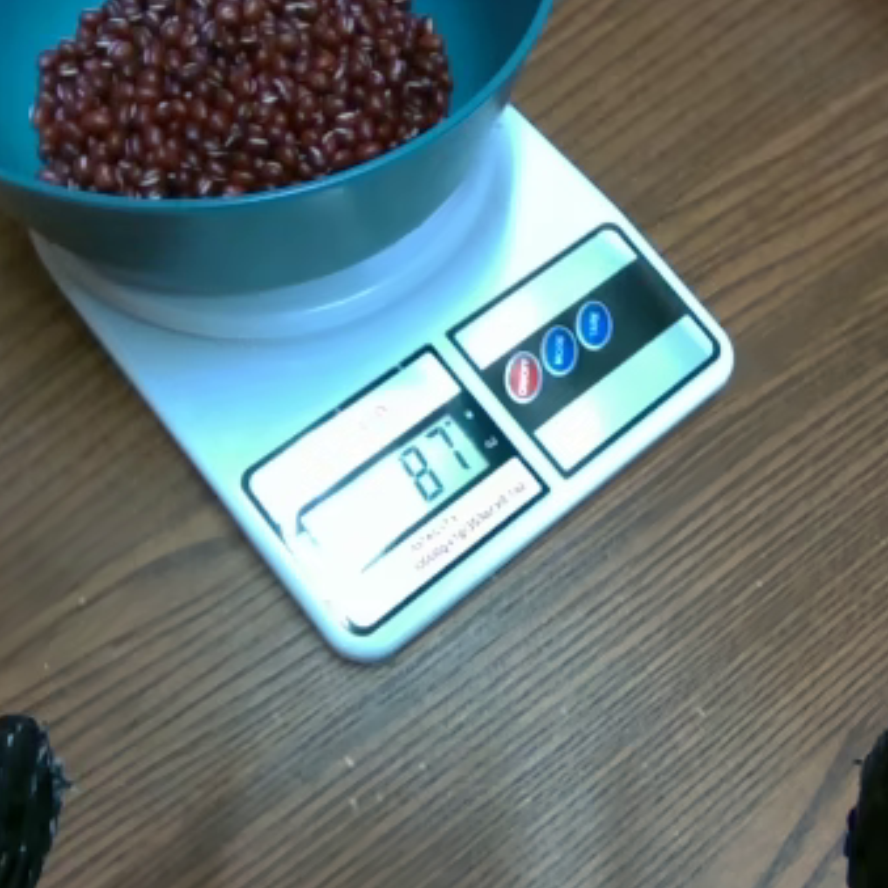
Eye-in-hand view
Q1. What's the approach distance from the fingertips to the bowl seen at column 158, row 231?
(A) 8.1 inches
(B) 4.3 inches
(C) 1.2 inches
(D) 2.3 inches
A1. (B)

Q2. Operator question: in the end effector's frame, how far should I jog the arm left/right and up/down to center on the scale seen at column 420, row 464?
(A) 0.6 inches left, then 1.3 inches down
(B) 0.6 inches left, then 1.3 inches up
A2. (A)

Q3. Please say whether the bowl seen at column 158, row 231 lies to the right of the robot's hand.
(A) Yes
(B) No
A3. (B)

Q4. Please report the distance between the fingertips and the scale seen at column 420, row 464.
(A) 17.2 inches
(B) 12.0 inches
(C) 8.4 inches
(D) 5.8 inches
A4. (D)

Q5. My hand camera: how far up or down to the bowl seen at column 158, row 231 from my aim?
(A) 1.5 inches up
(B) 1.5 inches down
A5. (A)

